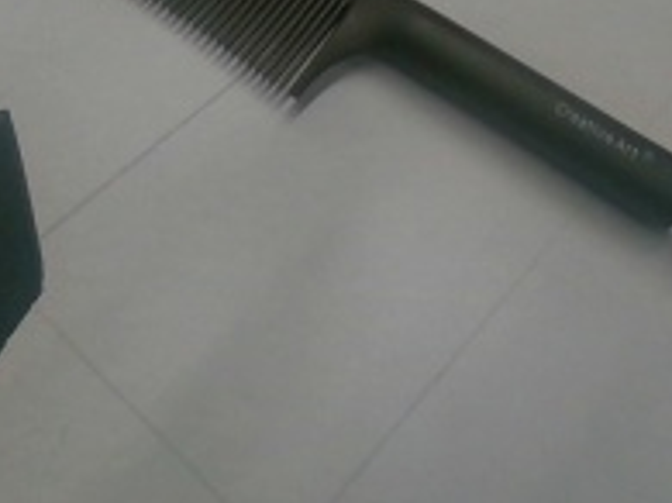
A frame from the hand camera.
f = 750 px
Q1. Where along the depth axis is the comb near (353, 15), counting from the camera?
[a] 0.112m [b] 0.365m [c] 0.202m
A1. c

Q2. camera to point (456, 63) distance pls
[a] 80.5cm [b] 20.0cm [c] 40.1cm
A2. b

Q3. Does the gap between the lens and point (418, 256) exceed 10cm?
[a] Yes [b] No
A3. a

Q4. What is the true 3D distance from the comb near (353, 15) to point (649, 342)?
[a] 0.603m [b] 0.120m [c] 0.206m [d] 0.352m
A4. b

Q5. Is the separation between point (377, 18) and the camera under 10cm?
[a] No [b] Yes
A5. a

